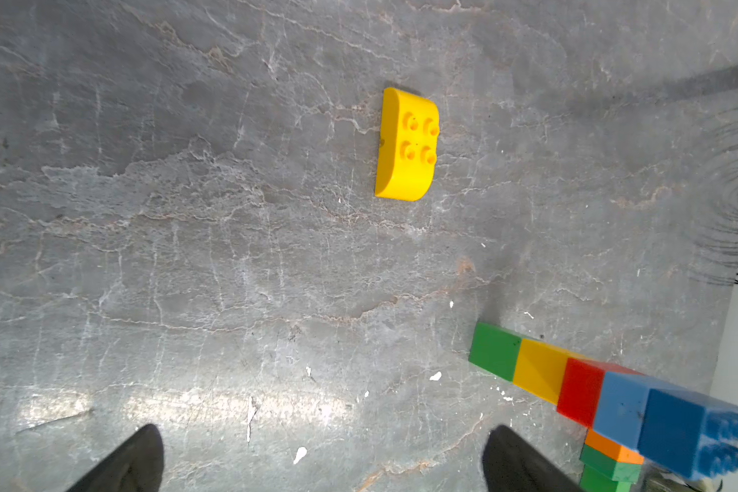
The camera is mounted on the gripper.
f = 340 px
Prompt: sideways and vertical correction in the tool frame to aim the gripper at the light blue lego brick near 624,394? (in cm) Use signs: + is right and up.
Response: (+15.6, -5.4)

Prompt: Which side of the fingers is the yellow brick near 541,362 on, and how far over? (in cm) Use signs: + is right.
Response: +14.3

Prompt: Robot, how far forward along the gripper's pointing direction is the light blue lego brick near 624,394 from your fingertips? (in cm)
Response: 6.1

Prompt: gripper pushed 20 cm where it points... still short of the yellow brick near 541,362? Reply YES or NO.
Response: NO

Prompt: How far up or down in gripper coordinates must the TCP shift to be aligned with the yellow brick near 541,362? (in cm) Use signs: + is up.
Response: -7.5

